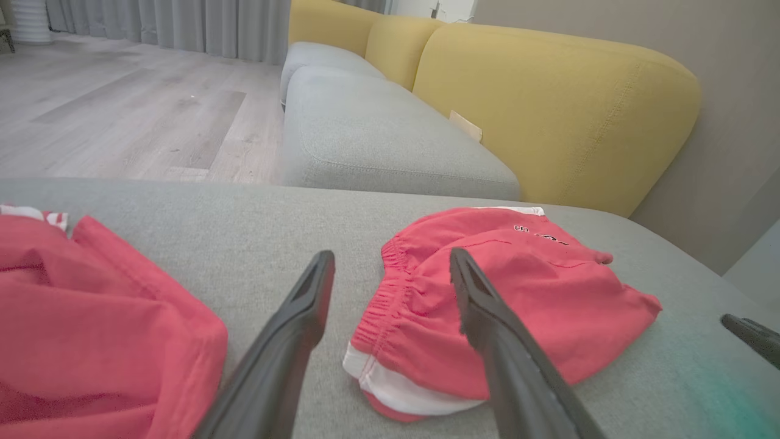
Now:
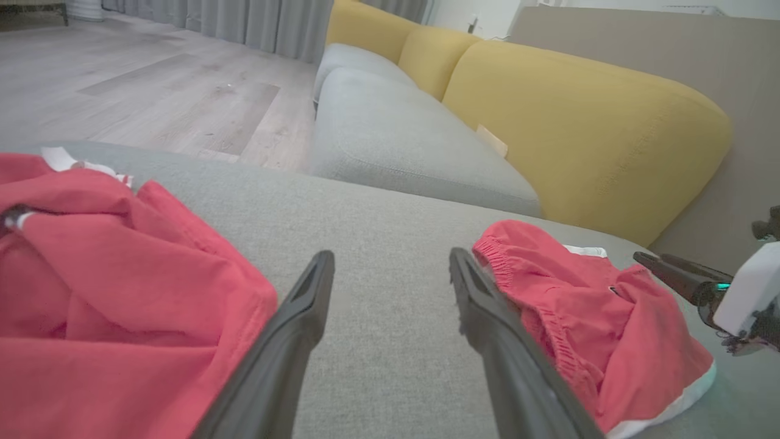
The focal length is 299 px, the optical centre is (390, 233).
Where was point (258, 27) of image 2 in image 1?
[217, 33]
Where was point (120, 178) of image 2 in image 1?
[53, 217]
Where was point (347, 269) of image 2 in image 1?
hidden
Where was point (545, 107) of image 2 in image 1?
[514, 86]
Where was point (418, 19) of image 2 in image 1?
[380, 9]
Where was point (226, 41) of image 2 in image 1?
[186, 51]
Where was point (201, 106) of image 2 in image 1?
[164, 121]
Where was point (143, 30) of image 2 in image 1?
[97, 49]
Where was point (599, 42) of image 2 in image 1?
[562, 14]
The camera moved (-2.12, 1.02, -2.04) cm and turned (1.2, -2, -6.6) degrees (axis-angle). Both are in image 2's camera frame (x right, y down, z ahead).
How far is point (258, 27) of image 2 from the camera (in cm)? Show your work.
Match in image 1: (217, 33)
Lens distortion: small
Without the rotation = (217, 33) rotated by (-1.2, 2, 6.6) degrees = (256, 28)
Shift in x = 256 - 258 = -2 px, too small to triangulate
Estimated depth ≈ 297.7 cm
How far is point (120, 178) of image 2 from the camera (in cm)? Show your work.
Match in image 1: (53, 217)
Lens distortion: too large to triangulate
Estimated depth ≈ 26.3 cm
